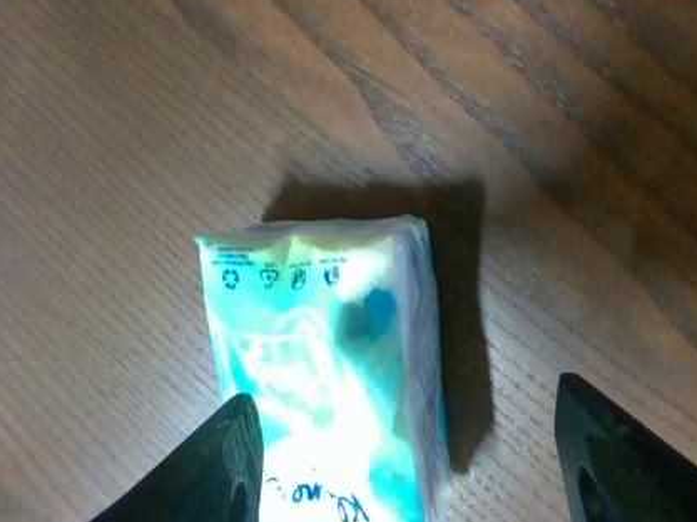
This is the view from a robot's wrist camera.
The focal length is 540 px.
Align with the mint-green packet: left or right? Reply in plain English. To grasp the mint-green packet, the jaws have to slide left.
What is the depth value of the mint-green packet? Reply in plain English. The z-distance from the camera to the mint-green packet is 11.2 cm.
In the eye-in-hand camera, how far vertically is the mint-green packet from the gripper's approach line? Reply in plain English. Viewed through the wrist-mounted camera, the mint-green packet is displaced vertically from the gripper's boresight by 1.4 cm up.
